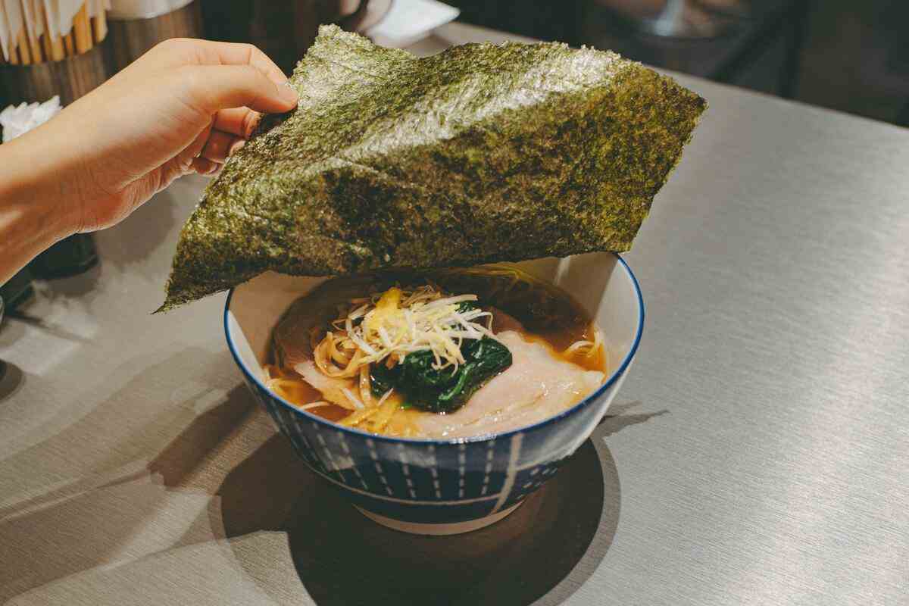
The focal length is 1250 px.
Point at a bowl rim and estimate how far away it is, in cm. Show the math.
Pixel: (449, 442)
Edges: (249, 379), (627, 365)
Apparent size = √((627 - 249)² + (379 - 365)²) = 378 px
Real size ≈ 15.3 cm
Distance from the camera = focal length · real size / apparent size = 1250 · 15.3 / 378 = 50.6 cm
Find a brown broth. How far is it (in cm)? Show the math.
Pixel: (491, 290)
Edges: (273, 350), (582, 309)
Apparent size = √((582 - 273)² + (350 - 309)²) = 312 px
Real size ≈ 15.5 cm
Distance from the camera = focal length · real size / apparent size = 1250 · 15.5 / 312 = 62.1 cm
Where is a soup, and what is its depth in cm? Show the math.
Pixel: (437, 352)
Edges: (273, 355), (604, 350)
Apparent size = √((604 - 273)² + (355 - 350)²) = 331 px
Real size ≈ 15.3 cm
Distance from the camera = focal length · real size / apparent size = 1250 · 15.3 / 331 = 57.8 cm
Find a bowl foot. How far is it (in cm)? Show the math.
Pixel: (438, 528)
Edges: (362, 513), (522, 502)
Apparent size = √((522 - 362)² + (513 - 502)²) = 160 px
Real size ≈ 7.4 cm
Distance from the camera = focal length · real size / apparent size = 1250 · 7.4 / 160 = 57.8 cm
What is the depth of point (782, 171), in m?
0.83
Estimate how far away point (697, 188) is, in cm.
81.2
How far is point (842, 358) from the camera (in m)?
0.68
